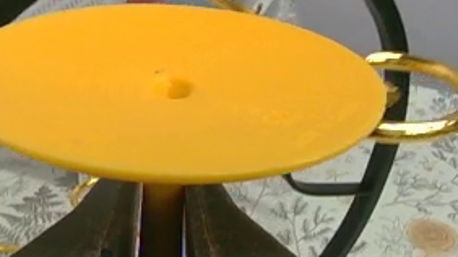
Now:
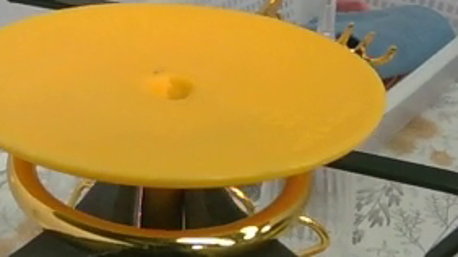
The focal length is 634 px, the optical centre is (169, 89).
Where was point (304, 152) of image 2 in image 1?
moved
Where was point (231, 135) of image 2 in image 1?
moved
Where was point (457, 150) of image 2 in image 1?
hidden
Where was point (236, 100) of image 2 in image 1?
moved
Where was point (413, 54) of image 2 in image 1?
hidden
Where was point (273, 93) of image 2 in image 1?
moved
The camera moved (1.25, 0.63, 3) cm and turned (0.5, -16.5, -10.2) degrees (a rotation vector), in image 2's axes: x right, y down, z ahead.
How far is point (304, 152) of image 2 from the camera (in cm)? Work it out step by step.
Same point in image 1: it moved, so can't triangulate
Depth ≈ 9.2 cm
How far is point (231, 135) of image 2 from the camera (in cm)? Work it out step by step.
Same point in image 1: it moved, so can't triangulate
Depth ≈ 9.5 cm
